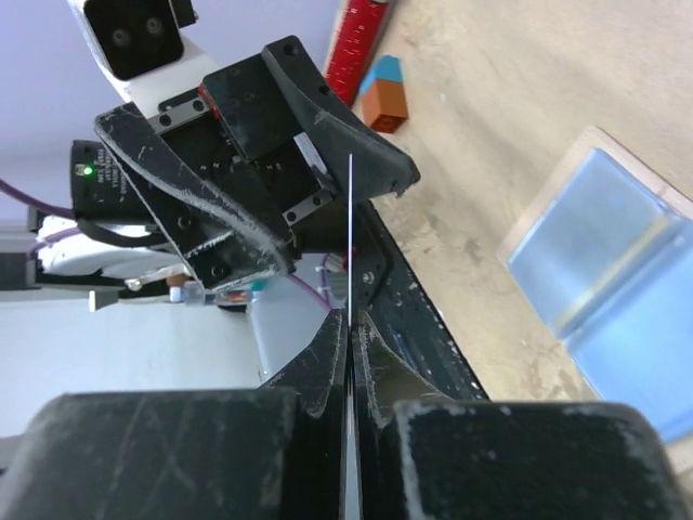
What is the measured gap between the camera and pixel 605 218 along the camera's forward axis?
0.742 feet

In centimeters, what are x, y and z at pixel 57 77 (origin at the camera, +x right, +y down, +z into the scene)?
(-37.8, -24.0, 53.4)

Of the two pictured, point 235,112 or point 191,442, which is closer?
point 191,442

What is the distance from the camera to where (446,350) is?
35.7 cm

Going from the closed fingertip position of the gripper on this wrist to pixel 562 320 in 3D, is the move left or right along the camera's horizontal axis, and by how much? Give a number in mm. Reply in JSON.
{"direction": "right", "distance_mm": 124}

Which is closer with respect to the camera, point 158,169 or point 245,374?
point 158,169

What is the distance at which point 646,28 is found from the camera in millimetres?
210

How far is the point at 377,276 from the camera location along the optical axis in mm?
449

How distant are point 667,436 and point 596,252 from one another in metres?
0.095

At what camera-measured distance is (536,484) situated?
0.029 metres

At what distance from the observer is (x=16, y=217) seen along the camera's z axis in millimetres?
625

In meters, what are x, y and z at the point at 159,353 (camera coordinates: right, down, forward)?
(-1.229, 0.547, 2.664)

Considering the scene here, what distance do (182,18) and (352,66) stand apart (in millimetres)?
260

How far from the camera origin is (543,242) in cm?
26.4

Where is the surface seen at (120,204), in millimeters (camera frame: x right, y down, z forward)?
(-148, -40, 267)

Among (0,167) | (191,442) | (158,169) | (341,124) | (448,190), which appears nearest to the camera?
(191,442)

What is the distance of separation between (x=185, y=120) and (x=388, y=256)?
0.255 m

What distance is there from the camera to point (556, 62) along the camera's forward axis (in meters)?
0.257

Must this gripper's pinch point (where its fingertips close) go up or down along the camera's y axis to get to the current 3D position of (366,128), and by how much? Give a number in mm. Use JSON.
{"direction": "up", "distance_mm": 87}

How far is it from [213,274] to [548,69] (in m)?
0.234

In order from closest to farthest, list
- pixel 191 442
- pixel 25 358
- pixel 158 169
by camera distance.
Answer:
pixel 191 442 → pixel 158 169 → pixel 25 358

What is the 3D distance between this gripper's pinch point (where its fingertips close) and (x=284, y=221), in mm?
110

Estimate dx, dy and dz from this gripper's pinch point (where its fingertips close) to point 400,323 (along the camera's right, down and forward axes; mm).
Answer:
(46, 38, 274)

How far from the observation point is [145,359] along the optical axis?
261.7 cm

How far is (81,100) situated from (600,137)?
2.029 feet

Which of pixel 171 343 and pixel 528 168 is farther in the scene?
pixel 171 343

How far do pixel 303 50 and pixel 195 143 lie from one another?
0.081m
